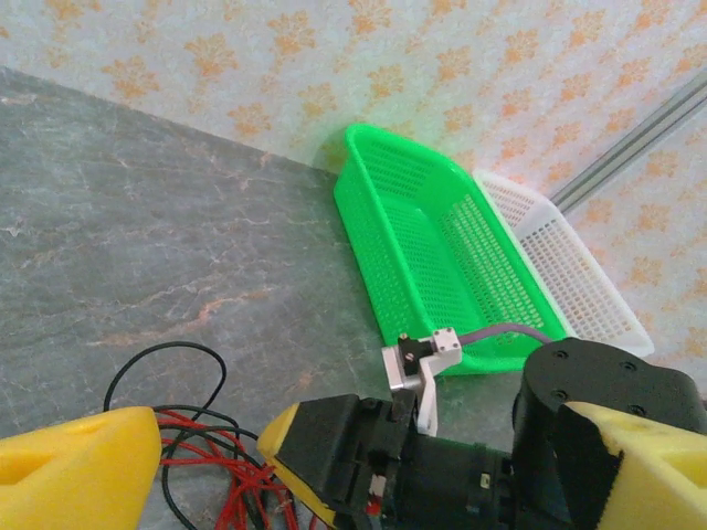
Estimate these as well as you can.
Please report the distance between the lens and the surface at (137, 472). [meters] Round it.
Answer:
0.09
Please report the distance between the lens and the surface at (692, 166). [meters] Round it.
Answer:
0.71
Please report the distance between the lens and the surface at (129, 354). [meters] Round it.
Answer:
0.34
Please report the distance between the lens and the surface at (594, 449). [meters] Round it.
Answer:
0.08
